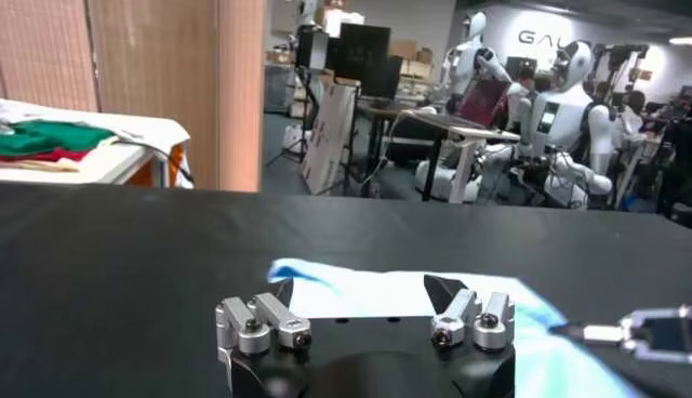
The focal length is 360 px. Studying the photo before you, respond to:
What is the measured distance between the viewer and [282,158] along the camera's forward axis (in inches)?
145.25

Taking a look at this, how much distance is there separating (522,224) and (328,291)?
0.432 metres

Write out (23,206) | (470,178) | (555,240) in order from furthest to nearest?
(470,178) > (555,240) > (23,206)

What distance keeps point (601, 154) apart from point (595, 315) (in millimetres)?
1692

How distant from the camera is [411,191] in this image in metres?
3.264

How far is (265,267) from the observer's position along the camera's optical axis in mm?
417

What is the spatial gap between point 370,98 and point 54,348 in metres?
2.700

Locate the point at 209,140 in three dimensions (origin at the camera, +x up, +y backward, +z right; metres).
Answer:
(0.312, -1.834, -0.712)

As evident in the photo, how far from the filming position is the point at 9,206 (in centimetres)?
46.7

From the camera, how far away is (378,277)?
420mm

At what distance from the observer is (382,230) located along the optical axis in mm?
544

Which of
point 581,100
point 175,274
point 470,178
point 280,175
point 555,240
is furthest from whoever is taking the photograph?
point 280,175

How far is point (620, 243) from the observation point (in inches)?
24.32

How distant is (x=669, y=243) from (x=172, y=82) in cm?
181.4

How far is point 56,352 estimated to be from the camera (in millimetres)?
275

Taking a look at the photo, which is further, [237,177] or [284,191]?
[284,191]

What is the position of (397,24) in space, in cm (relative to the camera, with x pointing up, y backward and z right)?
(295.7, -594.4, 85.5)

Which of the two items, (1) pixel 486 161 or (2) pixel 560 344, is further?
(1) pixel 486 161

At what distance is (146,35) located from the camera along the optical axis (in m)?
1.492

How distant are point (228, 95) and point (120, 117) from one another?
0.722m

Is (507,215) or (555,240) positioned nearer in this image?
(555,240)

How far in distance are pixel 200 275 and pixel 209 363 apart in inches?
4.86

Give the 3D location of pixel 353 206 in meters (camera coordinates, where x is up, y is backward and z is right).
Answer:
(-0.010, -0.618, 0.011)
